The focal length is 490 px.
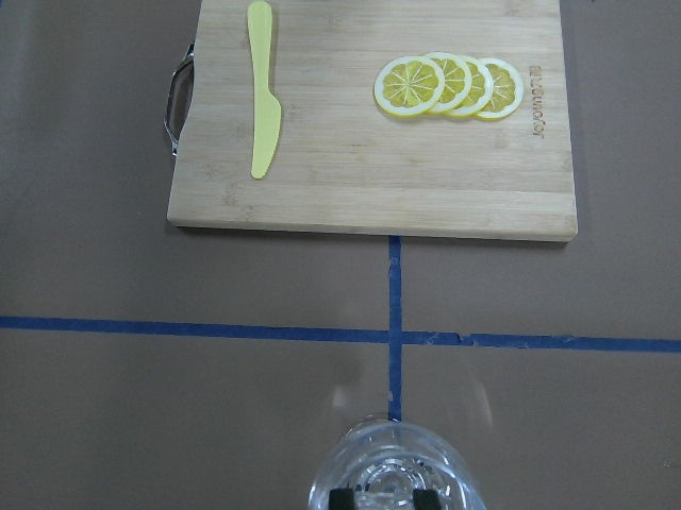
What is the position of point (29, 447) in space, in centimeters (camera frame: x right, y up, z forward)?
(-23.8, -14.8, 37.2)

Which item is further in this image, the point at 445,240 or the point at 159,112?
the point at 159,112

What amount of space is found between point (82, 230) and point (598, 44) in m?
0.49

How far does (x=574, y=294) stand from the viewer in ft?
1.28

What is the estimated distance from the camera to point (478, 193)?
401 mm

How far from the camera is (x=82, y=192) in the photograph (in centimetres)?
42.9

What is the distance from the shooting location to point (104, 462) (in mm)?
368

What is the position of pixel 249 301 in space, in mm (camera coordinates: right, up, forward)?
(-75, -39, 398)

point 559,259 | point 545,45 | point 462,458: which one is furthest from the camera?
point 545,45

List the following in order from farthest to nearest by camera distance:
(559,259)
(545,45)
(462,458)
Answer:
1. (545,45)
2. (559,259)
3. (462,458)

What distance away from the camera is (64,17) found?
1.578 ft

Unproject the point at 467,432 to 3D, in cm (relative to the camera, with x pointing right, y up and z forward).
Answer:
(9.3, -13.4, 36.5)

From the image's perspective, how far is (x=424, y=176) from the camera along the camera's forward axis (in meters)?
0.41

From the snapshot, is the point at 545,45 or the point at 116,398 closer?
the point at 116,398

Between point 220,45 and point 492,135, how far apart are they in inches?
10.00

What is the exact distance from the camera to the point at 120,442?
371 millimetres

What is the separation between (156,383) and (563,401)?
1.019 feet

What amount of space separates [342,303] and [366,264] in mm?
38

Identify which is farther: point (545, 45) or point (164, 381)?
point (545, 45)

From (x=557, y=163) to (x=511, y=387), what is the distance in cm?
18.6

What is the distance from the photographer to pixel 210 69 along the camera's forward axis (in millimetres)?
439

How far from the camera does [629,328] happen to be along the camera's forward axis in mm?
382

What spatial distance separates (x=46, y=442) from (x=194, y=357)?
126 millimetres
